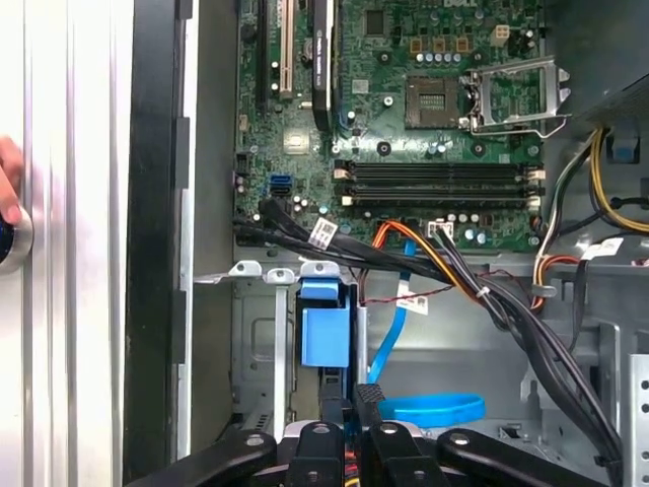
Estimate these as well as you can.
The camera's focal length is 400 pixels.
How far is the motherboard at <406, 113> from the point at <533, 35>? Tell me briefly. Just about 120 mm.
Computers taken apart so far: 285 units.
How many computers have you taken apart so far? I have taken apart 285 units so far.
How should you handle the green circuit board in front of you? Hold it by its edges and avoid touching the socket contacts.
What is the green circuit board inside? An open metal computer case
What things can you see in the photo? Circuit board, cables, metal case, blue plastic parts, gripper, fingers
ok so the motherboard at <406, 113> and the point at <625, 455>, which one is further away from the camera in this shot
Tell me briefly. Looks like the motherboard at <406, 113>.
